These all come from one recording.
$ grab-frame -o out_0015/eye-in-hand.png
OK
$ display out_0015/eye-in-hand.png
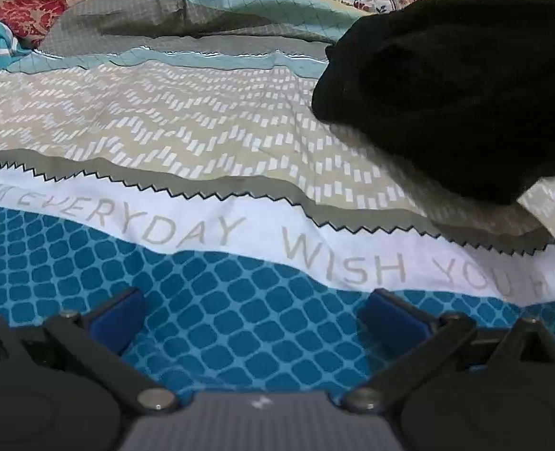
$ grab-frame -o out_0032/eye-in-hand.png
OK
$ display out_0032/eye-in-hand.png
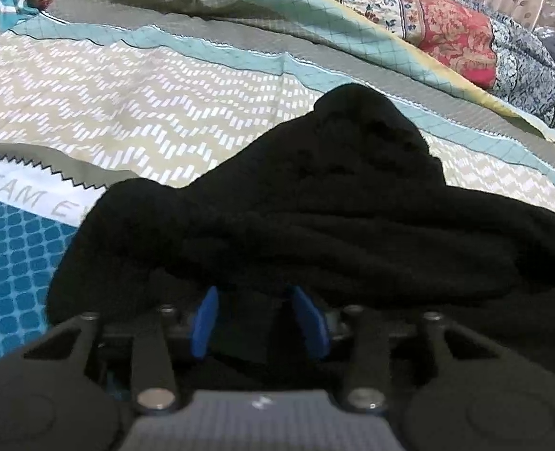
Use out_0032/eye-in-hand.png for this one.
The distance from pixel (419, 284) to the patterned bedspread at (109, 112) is 28.5 centimetres.
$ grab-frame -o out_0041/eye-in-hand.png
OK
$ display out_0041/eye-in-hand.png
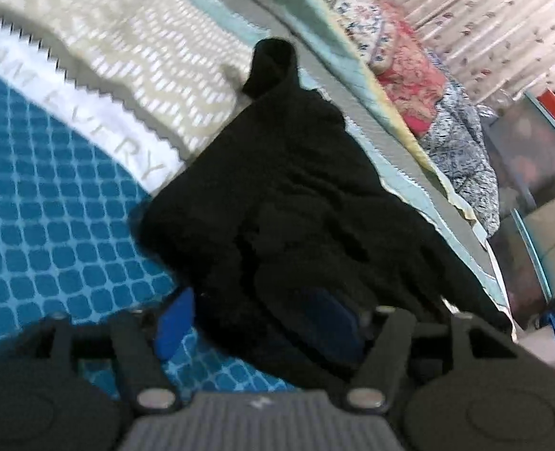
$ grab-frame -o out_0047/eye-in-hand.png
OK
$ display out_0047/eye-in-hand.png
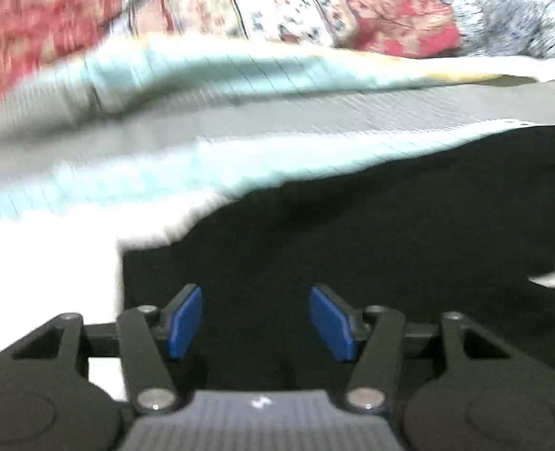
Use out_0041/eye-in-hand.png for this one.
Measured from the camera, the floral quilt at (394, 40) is 67.0 centimetres away.
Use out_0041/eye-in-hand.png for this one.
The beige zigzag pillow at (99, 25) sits 22.3 centimetres from the camera.
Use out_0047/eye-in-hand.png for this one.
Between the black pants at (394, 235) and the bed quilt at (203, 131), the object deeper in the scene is the bed quilt.
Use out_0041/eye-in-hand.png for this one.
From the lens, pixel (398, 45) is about 67.4 centimetres away.
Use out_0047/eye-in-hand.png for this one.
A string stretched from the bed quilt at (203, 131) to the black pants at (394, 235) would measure 29.6 centimetres.
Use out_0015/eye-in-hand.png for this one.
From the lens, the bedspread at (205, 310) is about 13.6 centimetres away.
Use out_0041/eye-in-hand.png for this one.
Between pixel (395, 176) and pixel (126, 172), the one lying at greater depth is pixel (395, 176).
